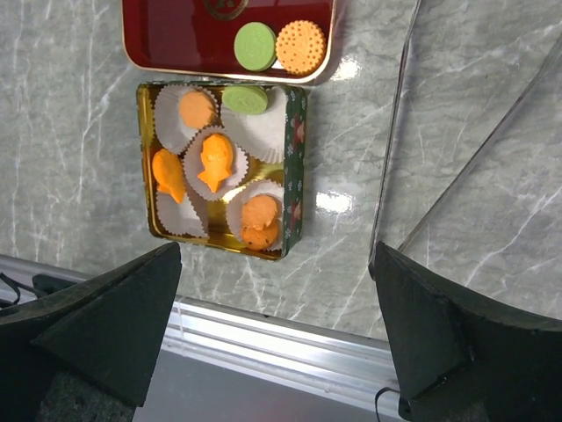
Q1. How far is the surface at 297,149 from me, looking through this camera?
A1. 335 mm

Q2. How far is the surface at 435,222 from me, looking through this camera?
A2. 330 mm

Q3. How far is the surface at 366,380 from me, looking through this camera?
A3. 406 mm

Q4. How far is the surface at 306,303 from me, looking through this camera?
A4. 408 mm

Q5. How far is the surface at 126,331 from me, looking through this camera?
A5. 101 mm

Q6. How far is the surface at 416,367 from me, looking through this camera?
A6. 98 mm

